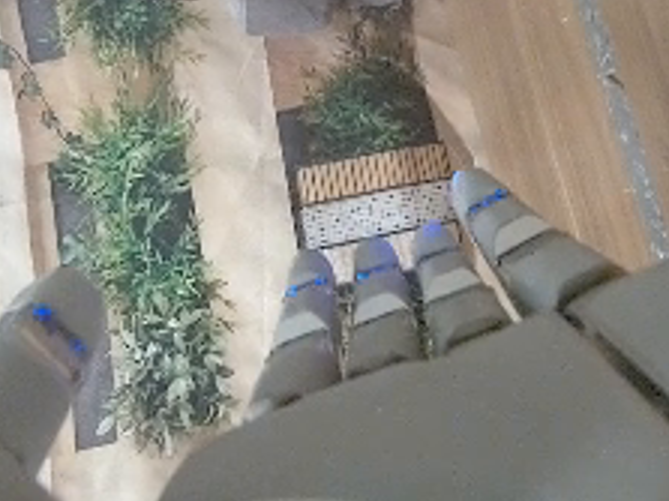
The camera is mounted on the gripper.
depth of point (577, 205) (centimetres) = 33.4
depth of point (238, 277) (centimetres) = 51.5
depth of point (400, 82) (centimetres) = 51.5
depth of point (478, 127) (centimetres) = 50.4
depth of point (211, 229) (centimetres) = 51.6
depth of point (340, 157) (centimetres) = 51.0
